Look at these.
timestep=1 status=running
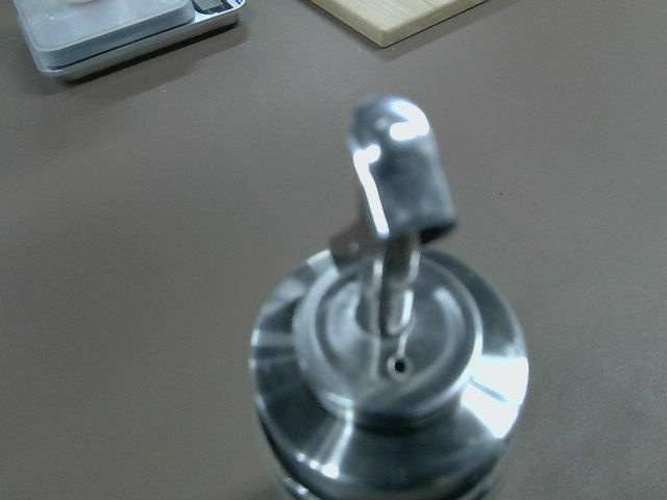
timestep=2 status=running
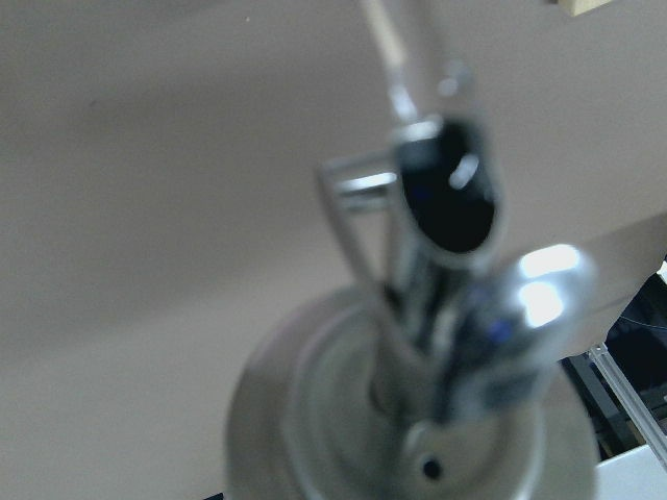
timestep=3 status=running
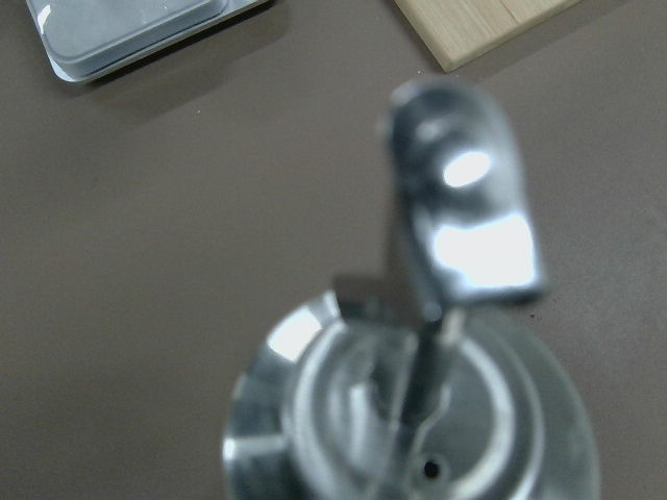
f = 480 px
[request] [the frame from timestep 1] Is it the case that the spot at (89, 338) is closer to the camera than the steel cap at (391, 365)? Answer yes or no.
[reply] No.
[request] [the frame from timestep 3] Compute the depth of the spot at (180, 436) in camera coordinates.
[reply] 0.335 m.
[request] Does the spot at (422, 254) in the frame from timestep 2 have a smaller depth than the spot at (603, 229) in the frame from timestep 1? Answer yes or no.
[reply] Yes.
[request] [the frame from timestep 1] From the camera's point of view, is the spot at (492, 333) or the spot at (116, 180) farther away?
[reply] The spot at (116, 180).
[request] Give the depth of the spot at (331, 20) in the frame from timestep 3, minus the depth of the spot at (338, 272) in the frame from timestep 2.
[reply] -0.089 m.
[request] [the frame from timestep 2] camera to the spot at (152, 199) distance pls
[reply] 0.336 m.
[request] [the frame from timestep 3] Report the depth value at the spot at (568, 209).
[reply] 0.359 m.
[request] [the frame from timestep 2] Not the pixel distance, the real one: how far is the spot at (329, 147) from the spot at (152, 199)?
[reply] 0.130 m.
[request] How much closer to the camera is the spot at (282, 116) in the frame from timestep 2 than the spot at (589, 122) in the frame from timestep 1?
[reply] 0.050 m.
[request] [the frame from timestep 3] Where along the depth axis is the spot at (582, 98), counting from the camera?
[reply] 0.378 m.
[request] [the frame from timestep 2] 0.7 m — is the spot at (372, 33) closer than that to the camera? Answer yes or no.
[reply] Yes.
